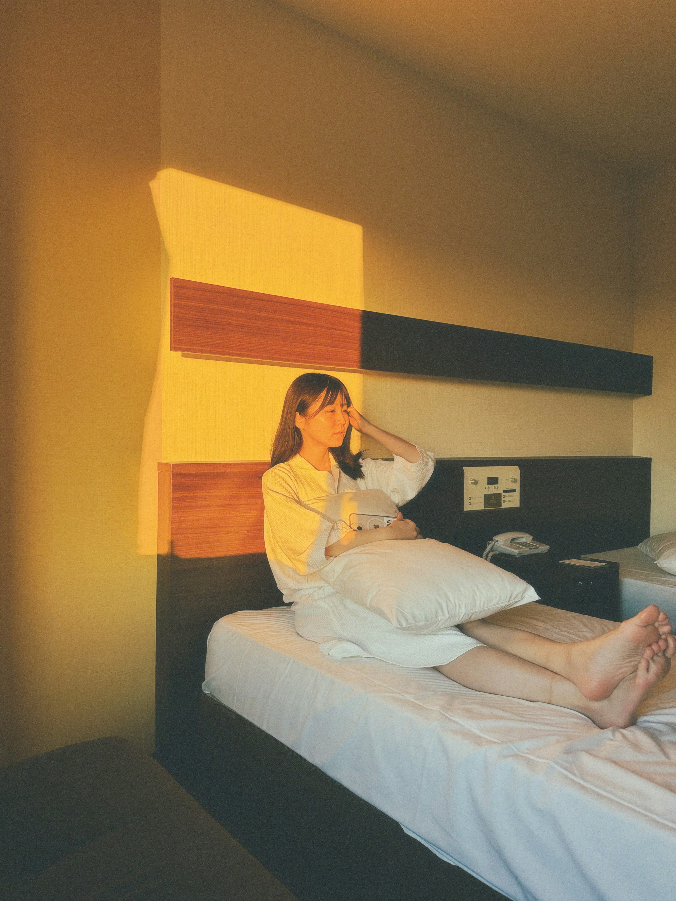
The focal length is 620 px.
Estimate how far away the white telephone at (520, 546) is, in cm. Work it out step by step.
Edge pixels: (482, 556), (549, 546)
True span parallel to the image plane ≈ 26.4 cm
Apparent span = √((549 − 482)² + (556 − 546)²) = 68 px
Distance from the camera = focal length × true span / apparent span = 620 × 26.4 / 68 = 240.7 cm
